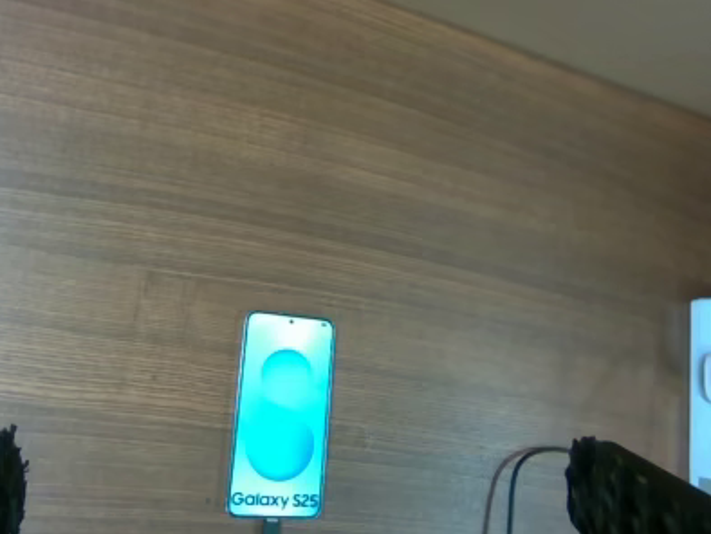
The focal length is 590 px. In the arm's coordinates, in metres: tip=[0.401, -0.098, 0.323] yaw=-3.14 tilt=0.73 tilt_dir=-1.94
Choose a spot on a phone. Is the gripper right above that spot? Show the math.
Phone: at (289, 341)
Spot straight below the gripper: (153, 404)
Error right in the image: about 0.097 m
Error up in the image: about 0.047 m
Image right, in the arm's axes = (cos(yaw), sin(yaw)) = (cos(-3.14), sin(-3.14)) = (-1.000, -0.002)
Image up, in the arm's axes = (-sin(yaw), cos(yaw)) = (0.002, -1.000)
Move = error right * image right + error up * image up = 0.097 * (-1.000, -0.002) + 0.047 * (0.002, -1.000) = (-0.097, -0.047) m
Target = tip + move = (0.401, -0.098) + (-0.097, -0.047) = (0.304, -0.145) m
Length of the move = sqrt((-0.097)^2 + (-0.047)^2) = 0.108 m
Lined up (within 0.02 m)? 0.108 >= 0.02, so no
